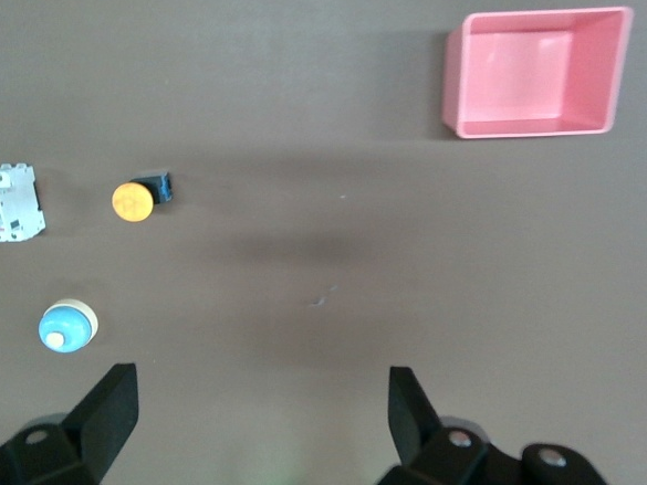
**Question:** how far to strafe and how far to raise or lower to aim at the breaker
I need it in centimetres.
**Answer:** 28.5 cm left / 4.1 cm up

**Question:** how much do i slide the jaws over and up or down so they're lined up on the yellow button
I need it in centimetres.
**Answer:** 14.6 cm left / 5.1 cm up

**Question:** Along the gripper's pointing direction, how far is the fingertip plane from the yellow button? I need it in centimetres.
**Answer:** ~26.2 cm

